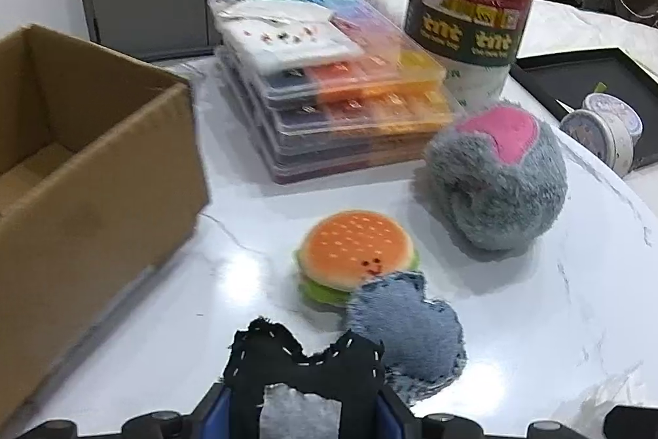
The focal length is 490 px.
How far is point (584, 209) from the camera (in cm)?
31.9
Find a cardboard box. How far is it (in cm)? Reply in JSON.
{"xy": [71, 137], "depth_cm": 29.8}
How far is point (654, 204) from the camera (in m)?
0.720
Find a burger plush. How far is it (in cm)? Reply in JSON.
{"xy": [350, 247], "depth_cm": 23.8}
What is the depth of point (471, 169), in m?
0.248
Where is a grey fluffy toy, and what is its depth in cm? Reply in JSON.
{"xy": [496, 167], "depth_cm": 23.3}
